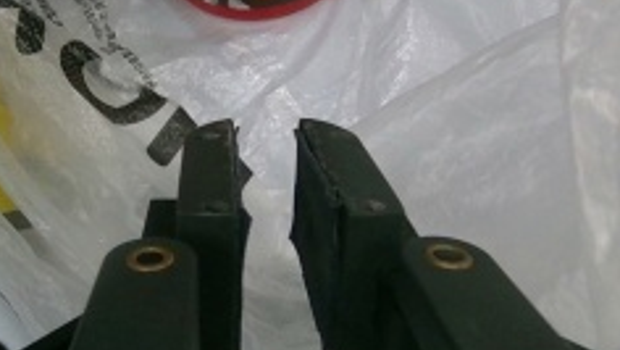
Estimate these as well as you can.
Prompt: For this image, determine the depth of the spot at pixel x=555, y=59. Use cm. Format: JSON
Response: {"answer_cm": 17.6}

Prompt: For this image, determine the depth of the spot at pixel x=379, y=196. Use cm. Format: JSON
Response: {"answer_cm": 7.9}

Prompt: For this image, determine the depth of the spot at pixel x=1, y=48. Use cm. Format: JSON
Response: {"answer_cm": 12.0}

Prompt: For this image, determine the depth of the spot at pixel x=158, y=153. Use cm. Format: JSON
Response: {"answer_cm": 11.3}

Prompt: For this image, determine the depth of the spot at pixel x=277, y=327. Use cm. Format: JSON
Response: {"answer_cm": 12.2}

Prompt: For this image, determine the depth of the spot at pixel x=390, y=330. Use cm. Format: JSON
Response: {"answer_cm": 7.6}

